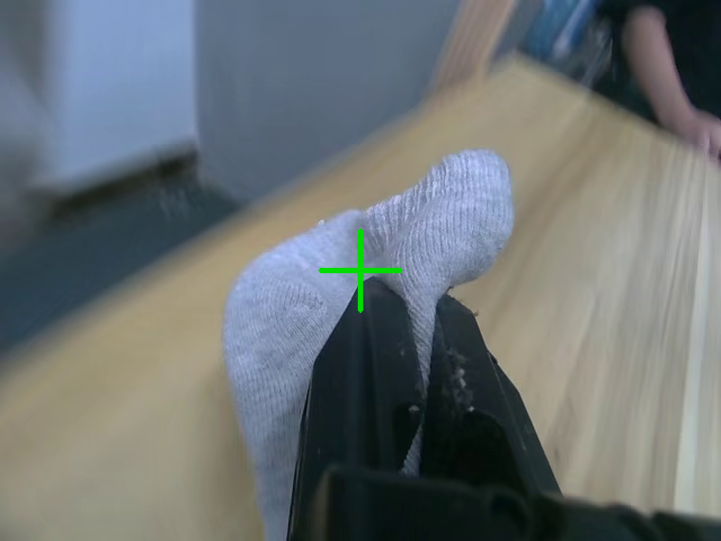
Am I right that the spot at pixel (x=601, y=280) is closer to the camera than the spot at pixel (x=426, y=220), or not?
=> No
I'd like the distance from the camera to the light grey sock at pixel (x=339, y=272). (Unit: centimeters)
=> 10.2 centimeters from the camera.
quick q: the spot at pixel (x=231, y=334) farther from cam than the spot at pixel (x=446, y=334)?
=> Yes
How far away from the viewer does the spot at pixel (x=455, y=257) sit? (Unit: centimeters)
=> 7.8 centimeters or so.
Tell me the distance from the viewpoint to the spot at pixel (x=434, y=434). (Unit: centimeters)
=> Close to 6.6 centimeters.
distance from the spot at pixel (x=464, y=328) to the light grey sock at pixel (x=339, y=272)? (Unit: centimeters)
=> Just about 3.8 centimeters.
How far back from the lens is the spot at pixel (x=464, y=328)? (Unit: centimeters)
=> I'd estimate 7.3 centimeters.
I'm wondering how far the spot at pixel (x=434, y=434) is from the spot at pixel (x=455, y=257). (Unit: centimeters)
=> Close to 3.0 centimeters.
